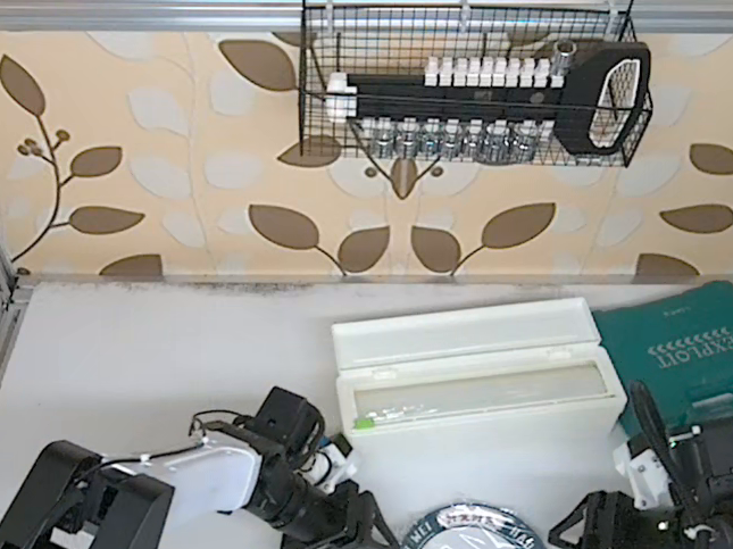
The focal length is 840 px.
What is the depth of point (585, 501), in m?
0.823
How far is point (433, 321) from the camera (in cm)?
106.2
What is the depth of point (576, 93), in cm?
85.1
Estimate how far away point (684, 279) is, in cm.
124.1
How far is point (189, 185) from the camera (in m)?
1.140
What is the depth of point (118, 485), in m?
0.567
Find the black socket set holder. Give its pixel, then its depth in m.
(593, 98), 0.855 m
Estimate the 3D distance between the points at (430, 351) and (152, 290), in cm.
44.1
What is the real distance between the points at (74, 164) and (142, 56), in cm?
19.3
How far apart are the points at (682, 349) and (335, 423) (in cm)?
46.4
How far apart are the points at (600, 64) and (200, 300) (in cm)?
64.0
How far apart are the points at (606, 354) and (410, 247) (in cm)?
33.6
